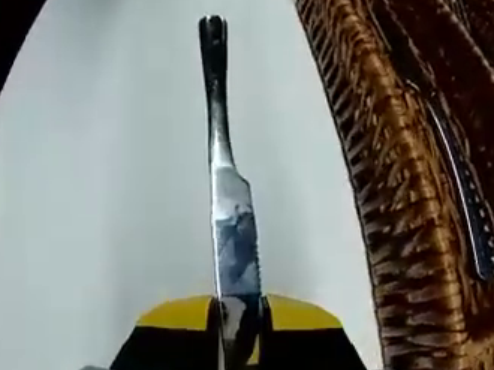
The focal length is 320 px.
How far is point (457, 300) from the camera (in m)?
0.073
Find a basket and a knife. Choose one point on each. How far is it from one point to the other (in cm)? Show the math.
Basket: at (442, 315), depth ≈ 7.5 cm
Knife: at (241, 307), depth ≈ 10.9 cm
Difference across the image ≈ 6.4 cm
Depth difference = 10.9 - 7.5 = 3.4 cm
Straight-line distance = sqrt(difference across the image^2 + depth difference^2) = sqrt(6.4^2 + 3.4^2) = 7.2 cm
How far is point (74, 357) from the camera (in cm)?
11.2
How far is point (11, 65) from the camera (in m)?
0.198
